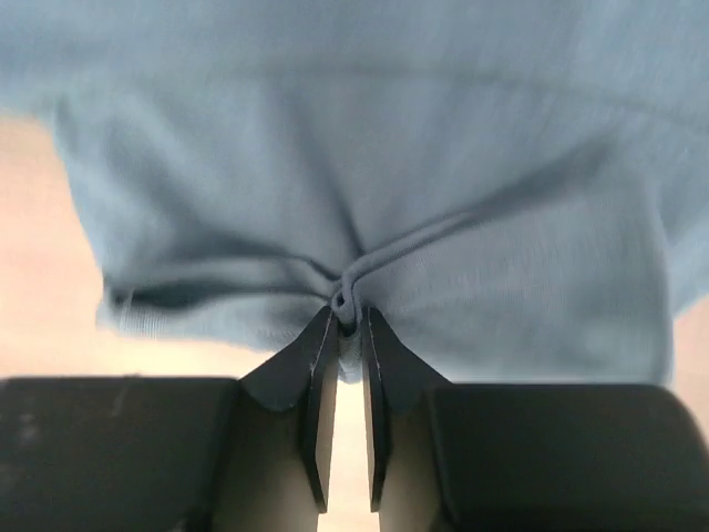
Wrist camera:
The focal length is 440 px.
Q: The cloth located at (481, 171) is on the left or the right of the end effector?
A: Right.
